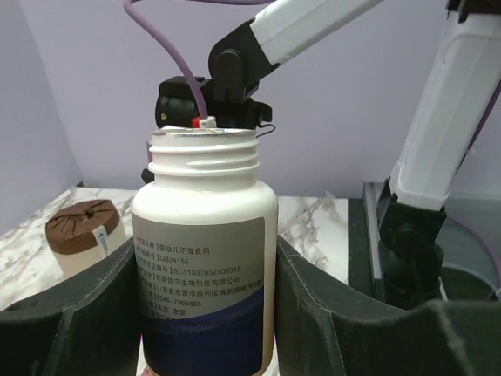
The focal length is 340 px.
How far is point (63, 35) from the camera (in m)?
0.75
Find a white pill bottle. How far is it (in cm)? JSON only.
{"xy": [206, 219], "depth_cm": 9.6}
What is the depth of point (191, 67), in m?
0.70
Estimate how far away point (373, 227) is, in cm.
60.7
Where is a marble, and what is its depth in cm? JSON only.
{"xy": [16, 267], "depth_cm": 62.4}
